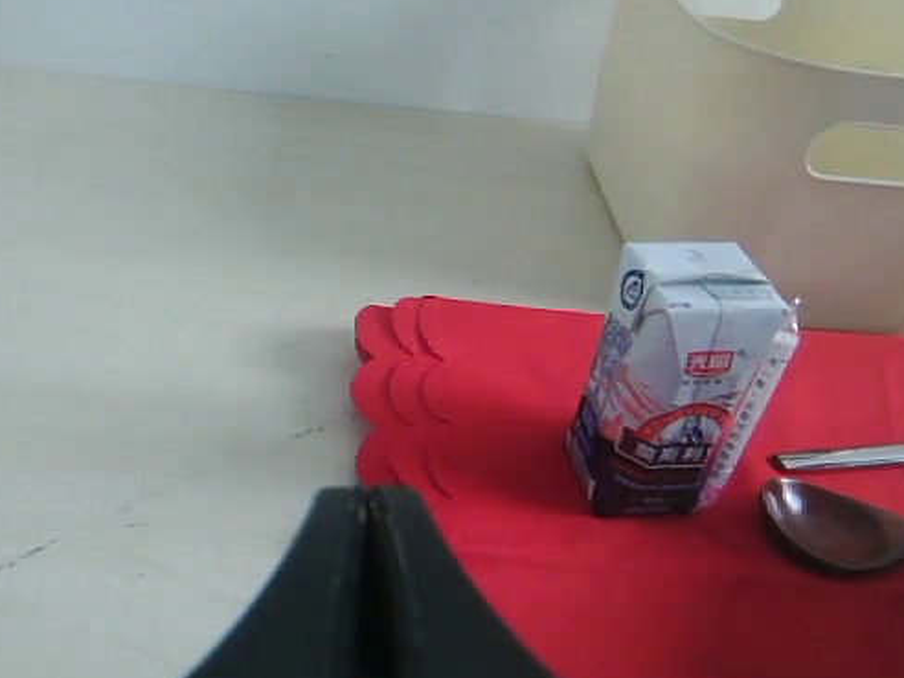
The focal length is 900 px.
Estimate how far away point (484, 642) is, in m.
0.08
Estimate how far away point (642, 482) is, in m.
0.34
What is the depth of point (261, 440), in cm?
38.2
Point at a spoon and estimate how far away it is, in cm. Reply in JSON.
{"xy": [849, 535], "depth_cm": 34.8}
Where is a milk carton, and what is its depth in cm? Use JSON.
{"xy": [697, 329], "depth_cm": 29.3}
